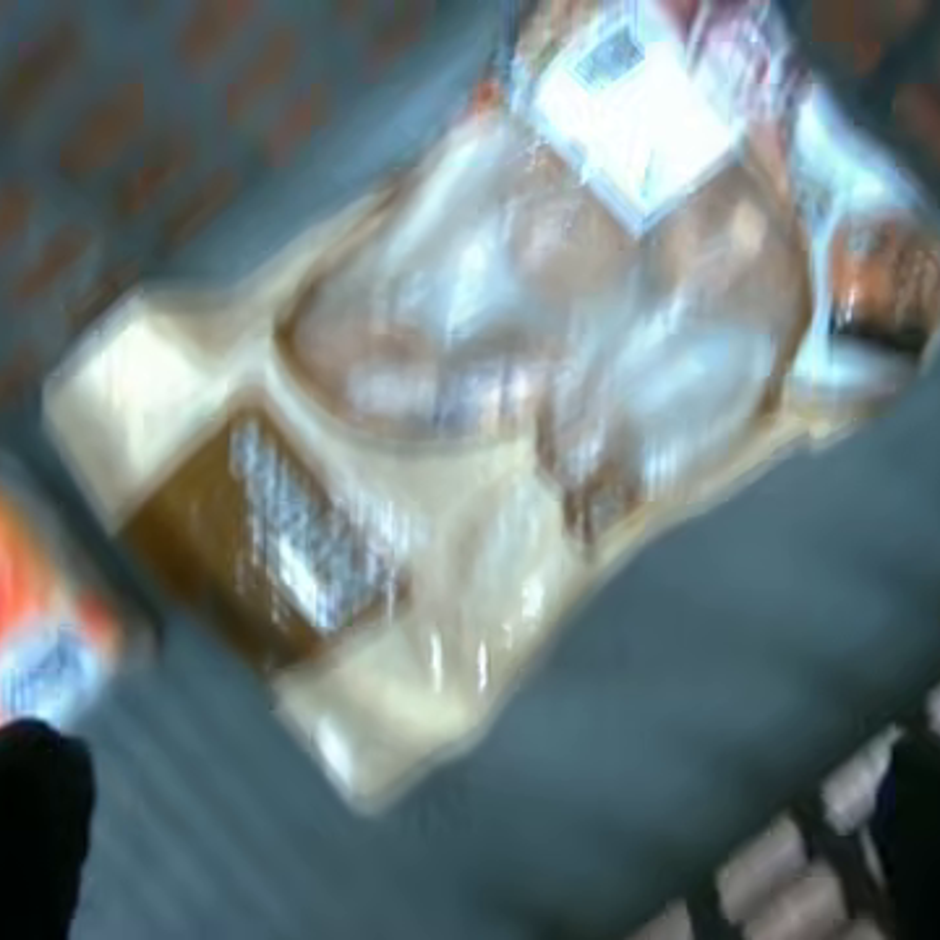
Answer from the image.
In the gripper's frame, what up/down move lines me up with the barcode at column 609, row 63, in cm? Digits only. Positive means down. -7.1
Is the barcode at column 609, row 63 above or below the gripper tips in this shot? above
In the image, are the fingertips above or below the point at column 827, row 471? below
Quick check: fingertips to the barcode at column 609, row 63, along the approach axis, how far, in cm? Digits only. 17.6
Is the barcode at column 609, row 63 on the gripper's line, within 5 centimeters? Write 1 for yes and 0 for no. 0
